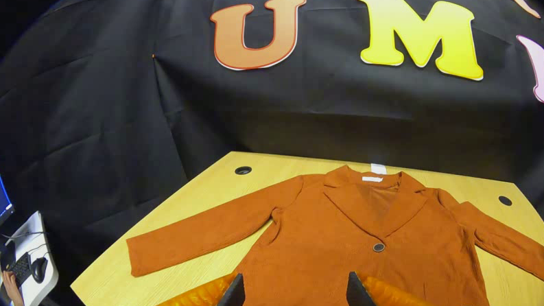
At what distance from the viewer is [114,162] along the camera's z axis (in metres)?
0.688

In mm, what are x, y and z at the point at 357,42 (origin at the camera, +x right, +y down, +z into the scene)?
(206, -342, 478)

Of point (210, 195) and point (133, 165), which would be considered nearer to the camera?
point (210, 195)

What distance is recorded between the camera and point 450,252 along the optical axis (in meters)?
0.244

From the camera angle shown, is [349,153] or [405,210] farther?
[349,153]

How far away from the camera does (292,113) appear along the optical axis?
624mm

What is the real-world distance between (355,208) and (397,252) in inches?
6.00

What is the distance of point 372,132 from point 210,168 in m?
0.523

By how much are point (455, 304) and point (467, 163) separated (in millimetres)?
509

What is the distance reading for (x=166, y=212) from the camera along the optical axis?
0.478 meters

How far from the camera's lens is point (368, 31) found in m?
0.455

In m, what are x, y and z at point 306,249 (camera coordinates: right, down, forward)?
(0.055, 0.183, 0.332)

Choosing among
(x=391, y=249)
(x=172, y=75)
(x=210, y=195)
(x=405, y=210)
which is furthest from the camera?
(x=172, y=75)

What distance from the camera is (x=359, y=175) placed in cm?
55.0

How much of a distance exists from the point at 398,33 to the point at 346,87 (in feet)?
0.758

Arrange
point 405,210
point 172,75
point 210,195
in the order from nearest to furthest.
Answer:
point 405,210 → point 210,195 → point 172,75

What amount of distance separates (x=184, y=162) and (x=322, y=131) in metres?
0.560

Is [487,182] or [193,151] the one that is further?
[193,151]

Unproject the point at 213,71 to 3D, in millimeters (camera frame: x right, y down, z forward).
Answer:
(-194, -302, 650)

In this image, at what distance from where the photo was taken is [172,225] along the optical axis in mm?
422

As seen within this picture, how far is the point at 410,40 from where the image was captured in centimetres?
41.0

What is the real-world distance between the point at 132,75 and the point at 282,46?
54.7 centimetres

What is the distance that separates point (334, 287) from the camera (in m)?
0.245
